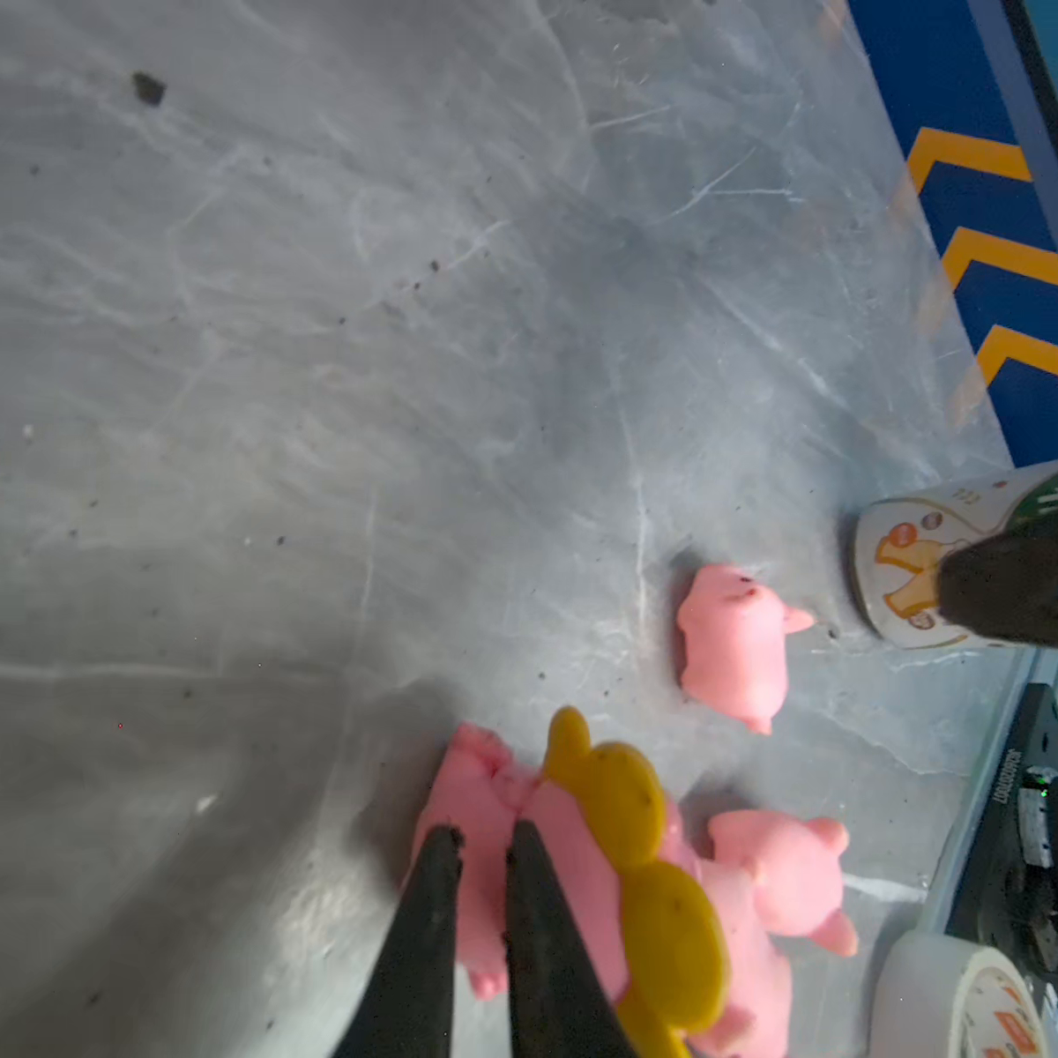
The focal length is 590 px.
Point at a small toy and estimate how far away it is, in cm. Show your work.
Location: (737, 622)
Edges: (706, 705), (766, 587)
Apparent size = sqrt((766 - 706)**2 + (705 - 587)**2) = 132 px
Real size ~ 3.9 cm
Depth = focal length * real size / apparent size = 590 * 3.9 / 132 = 17.4 cm
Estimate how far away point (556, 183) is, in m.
0.203
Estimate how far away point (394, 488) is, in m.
0.145
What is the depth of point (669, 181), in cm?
24.5
